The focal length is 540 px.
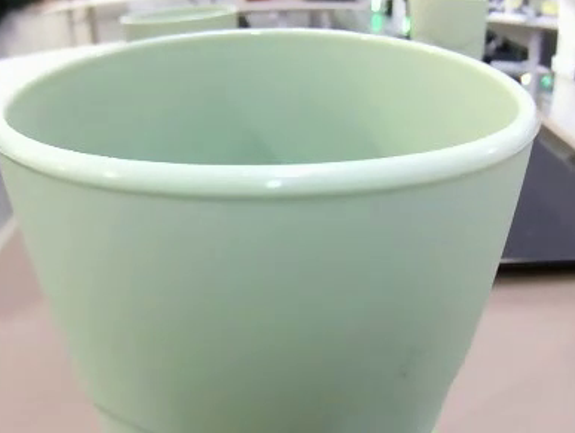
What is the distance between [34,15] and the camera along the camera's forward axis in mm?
3599

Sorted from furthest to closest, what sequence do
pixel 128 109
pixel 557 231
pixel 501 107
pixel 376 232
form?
pixel 557 231
pixel 128 109
pixel 501 107
pixel 376 232

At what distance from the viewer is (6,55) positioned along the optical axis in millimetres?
3718

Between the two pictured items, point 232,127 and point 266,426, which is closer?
point 266,426

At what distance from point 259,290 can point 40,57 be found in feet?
4.649

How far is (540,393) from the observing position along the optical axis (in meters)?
0.258

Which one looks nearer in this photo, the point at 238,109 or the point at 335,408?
the point at 335,408

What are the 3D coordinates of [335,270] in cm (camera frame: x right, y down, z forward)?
(0.5, 0.5, 5.6)

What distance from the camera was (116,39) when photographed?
3633 mm

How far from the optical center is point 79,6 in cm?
324.1

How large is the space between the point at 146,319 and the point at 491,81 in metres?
0.066

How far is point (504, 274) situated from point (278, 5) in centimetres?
189.8

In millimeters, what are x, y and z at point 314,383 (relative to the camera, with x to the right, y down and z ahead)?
(4, 20, 64)

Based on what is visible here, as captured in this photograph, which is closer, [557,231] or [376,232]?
[376,232]

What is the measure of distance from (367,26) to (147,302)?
103.40 inches

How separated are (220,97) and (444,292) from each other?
70 millimetres

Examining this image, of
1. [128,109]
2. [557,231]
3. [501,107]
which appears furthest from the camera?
[557,231]

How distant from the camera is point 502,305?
0.327 meters

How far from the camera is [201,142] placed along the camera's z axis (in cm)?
11.6

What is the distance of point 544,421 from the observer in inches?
9.47

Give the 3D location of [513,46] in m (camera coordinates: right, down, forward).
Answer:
(1.133, -0.848, 2.460)

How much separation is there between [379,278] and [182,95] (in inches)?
2.74

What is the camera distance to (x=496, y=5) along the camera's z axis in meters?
2.218
